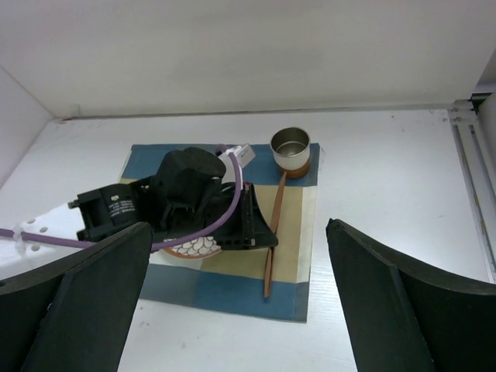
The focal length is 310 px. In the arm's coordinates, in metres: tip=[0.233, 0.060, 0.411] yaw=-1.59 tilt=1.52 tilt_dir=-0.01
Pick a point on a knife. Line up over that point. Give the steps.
Knife: at (269, 273)
Where the gripper would land: (299, 354)
Offset right in the image ≈ -0.037 m
Offset up in the image ≈ 0.124 m
Image right, in the arm's axes = (cos(yaw), sin(yaw)) = (cos(-1.59), sin(-1.59)) = (-0.019, -1.000)
Image up, in the arm's axes = (-sin(yaw), cos(yaw)) = (1.000, -0.019)
Move = offset right × image right + offset up × image up = -0.037 × (-0.019, -1.000) + 0.124 × (1.000, -0.019) = (0.125, 0.035) m
Goal = tip + move = (0.233, 0.060) + (0.125, 0.035) = (0.358, 0.095) m
Length of the move = √(0.125² + 0.035²) = 0.130 m
Lined up before moving (within 0.02 m)? 0.130 ≥ 0.02, so no
